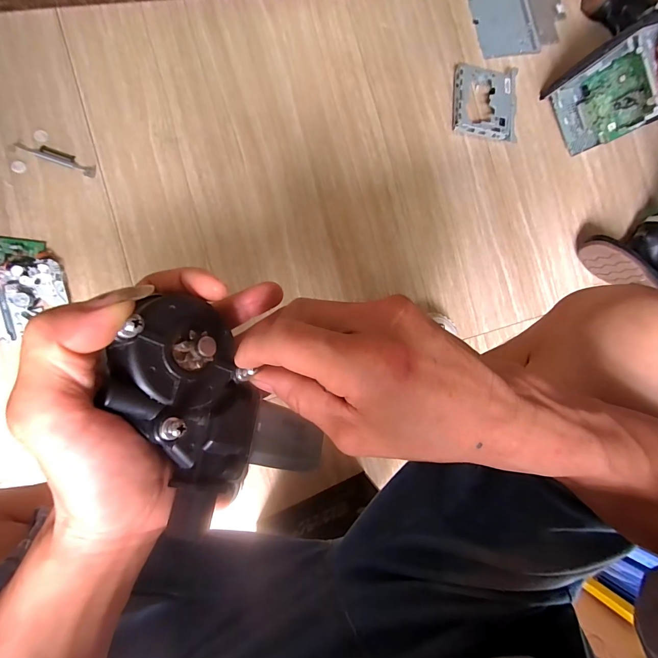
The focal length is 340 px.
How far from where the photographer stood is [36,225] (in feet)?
1.912

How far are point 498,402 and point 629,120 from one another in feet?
2.935

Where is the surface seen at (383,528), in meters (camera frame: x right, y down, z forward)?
(0.057, 0.208, 0.357)

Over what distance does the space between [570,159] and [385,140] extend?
0.433 m

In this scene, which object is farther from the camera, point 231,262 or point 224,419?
point 231,262

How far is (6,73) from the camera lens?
1.934 ft

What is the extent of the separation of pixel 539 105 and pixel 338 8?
0.479 m

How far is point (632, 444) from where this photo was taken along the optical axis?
7.36 inches

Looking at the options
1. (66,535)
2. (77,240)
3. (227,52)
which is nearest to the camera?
(66,535)

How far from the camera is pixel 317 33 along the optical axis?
69.2 centimetres

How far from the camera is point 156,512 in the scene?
0.163 metres

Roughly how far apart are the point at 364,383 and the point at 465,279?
66.8cm

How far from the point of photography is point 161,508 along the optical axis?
165mm

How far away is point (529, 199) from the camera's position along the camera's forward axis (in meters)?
0.765

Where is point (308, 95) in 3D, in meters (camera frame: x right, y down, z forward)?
(-0.040, -0.463, 0.681)

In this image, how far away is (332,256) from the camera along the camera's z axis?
681 mm

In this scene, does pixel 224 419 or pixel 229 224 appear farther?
pixel 229 224

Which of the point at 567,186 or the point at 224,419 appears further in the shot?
the point at 567,186

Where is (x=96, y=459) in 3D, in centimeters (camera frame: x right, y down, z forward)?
(-8.8, 4.9, 13.0)

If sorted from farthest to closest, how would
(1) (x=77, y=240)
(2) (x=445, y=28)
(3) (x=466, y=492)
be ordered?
(2) (x=445, y=28), (1) (x=77, y=240), (3) (x=466, y=492)

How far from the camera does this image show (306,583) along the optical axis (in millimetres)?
323

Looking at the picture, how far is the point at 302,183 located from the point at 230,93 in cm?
21.6

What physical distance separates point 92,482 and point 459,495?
332mm
